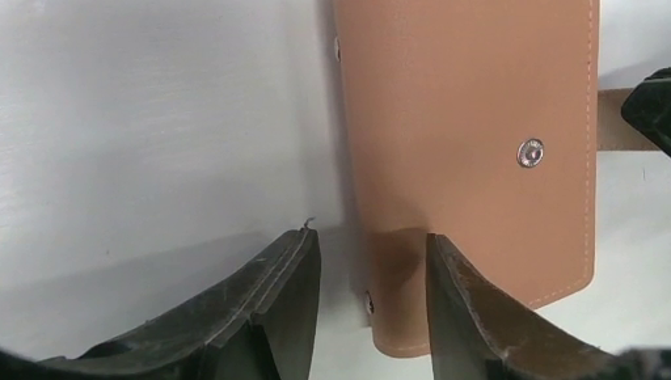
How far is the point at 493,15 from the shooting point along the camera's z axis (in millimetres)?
137

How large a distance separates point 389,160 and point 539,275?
2.63 inches

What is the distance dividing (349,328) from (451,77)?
0.082 m

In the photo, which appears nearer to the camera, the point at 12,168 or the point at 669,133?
the point at 12,168

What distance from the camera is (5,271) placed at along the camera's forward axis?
0.128 m

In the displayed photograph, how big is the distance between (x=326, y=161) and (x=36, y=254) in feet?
0.234

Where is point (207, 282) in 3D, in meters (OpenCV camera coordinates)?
(-0.032, 0.024, 0.150)

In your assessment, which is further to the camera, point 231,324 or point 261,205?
point 261,205

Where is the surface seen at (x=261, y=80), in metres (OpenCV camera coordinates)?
(-0.018, -0.027, 0.141)

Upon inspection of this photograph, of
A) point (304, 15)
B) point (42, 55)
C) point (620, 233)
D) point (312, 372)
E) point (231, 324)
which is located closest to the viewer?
point (231, 324)

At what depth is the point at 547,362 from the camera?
2.58 inches

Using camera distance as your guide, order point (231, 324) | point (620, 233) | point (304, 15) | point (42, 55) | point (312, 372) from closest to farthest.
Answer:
point (231, 324) → point (42, 55) → point (304, 15) → point (312, 372) → point (620, 233)

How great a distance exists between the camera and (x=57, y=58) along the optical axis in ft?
0.398

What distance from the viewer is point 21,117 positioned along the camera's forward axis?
0.121 metres

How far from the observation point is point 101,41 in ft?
0.407

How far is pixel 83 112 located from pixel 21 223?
2.7 centimetres

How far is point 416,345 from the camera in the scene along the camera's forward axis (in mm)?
163

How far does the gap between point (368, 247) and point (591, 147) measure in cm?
7.3

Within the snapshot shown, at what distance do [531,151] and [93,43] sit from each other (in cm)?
11.2

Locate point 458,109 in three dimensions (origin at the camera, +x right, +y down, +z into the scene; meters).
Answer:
(0.031, -0.020, 0.142)

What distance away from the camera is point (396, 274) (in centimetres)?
15.3

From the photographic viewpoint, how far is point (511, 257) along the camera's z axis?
16.4cm
